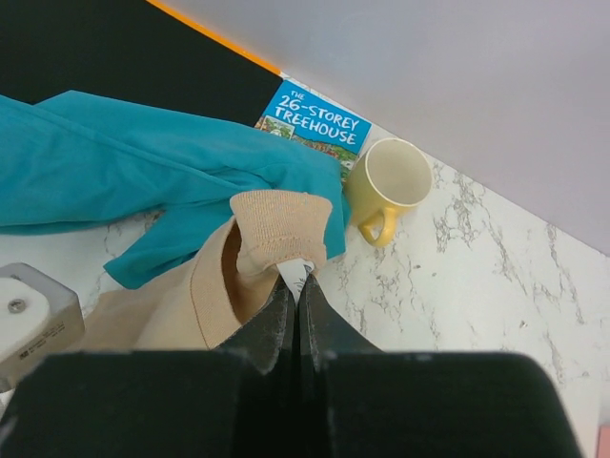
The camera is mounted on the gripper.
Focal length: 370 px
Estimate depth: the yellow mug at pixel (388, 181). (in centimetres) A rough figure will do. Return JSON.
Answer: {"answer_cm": 43}
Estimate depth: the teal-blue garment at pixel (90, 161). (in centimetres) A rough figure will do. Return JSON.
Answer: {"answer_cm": 35}
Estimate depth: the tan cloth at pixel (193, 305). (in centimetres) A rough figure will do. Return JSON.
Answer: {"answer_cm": 17}
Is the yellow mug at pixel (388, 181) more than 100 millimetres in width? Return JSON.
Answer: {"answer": false}
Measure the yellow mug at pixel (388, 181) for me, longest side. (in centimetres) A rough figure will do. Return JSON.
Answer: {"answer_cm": 11}
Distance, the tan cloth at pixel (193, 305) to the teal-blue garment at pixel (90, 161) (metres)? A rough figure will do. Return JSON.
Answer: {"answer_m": 0.25}
